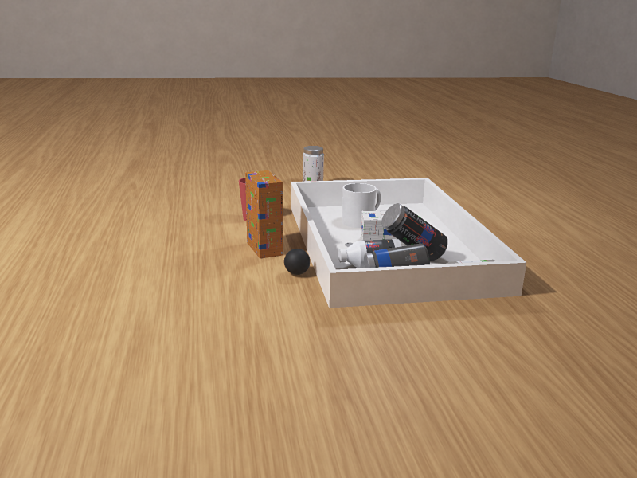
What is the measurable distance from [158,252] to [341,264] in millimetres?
425

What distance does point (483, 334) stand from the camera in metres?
1.11

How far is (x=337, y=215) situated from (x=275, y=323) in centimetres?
60.1

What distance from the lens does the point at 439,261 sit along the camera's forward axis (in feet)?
4.58

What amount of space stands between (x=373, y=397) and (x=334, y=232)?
67.8 cm

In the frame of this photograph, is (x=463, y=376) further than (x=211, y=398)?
Yes

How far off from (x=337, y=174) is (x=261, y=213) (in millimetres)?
736

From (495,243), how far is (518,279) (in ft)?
0.39

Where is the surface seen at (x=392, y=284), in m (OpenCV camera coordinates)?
(0.145, 0.089, 1.192)

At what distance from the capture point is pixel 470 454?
0.82m

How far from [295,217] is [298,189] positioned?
11.2 cm

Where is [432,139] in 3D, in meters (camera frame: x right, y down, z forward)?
(0.484, -0.424, 2.592)

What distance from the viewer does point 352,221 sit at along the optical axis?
158.2 cm

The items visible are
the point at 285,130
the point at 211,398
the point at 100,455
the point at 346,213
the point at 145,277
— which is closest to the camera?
the point at 100,455

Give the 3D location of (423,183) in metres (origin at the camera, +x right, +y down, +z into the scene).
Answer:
(0.302, -0.159, 1.762)

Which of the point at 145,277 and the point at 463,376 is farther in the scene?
the point at 145,277

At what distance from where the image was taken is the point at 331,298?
1.18m

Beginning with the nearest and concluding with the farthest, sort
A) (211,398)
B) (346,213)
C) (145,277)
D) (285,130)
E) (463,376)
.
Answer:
(211,398)
(463,376)
(145,277)
(346,213)
(285,130)

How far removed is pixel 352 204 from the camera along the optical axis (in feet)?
5.14

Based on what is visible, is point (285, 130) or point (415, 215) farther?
point (285, 130)

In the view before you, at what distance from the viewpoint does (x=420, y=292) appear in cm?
120.9

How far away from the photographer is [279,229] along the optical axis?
54.72 inches

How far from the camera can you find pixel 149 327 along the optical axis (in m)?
1.11
